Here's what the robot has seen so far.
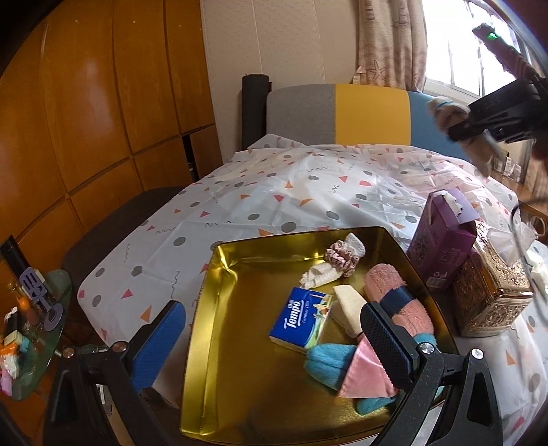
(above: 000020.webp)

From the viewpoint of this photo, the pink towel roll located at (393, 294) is 0.224 meters away.
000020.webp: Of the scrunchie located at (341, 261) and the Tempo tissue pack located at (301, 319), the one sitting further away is the scrunchie.
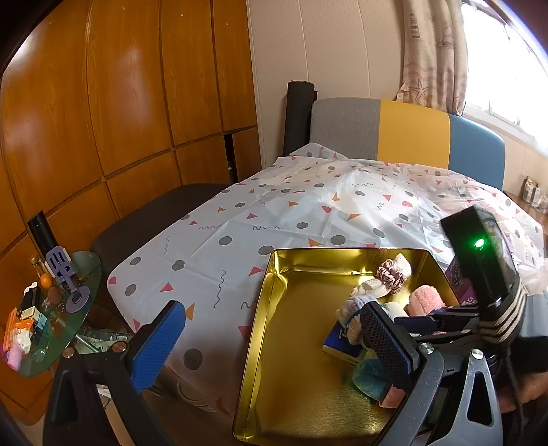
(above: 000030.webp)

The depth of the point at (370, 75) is 0.862 meters.
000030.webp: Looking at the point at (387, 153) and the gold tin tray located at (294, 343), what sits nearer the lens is the gold tin tray located at (294, 343).
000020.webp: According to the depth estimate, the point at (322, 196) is 0.486 meters from the camera.
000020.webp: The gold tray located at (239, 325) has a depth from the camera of 0.259 meters.
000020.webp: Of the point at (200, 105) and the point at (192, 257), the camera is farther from the point at (200, 105).
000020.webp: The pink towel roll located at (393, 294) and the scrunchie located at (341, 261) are 0.083 meters apart.
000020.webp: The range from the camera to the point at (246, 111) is 1.094 meters.
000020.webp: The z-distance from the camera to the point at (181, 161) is 1.137 meters.
